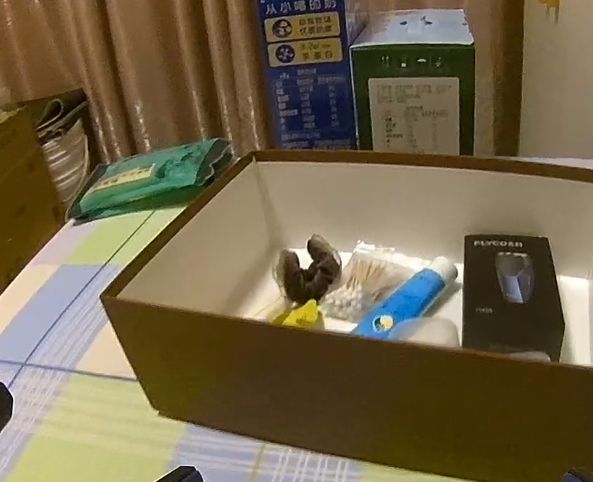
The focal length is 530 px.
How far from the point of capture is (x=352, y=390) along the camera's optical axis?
1.013ft

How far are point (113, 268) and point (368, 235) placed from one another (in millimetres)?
312

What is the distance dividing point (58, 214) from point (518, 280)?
1.49 meters

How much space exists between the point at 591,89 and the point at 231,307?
626 mm

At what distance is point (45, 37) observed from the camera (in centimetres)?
173.0

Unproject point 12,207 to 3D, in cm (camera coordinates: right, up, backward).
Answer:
(-77.2, 12.3, -132.5)

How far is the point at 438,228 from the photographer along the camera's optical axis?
1.665 feet

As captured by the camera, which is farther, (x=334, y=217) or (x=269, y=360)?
(x=334, y=217)

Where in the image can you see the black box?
(511,295)

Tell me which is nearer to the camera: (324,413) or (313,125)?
(324,413)

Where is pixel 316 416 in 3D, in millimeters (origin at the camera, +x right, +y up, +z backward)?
(12, -114, -338)

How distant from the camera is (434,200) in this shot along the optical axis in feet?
1.62

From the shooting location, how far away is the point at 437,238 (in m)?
0.52

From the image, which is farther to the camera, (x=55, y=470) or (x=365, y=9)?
(x=365, y=9)

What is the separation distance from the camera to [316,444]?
1.172 ft

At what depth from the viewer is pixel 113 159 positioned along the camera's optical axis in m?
1.80

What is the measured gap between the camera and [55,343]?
53.1cm

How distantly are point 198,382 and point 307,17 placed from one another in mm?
380
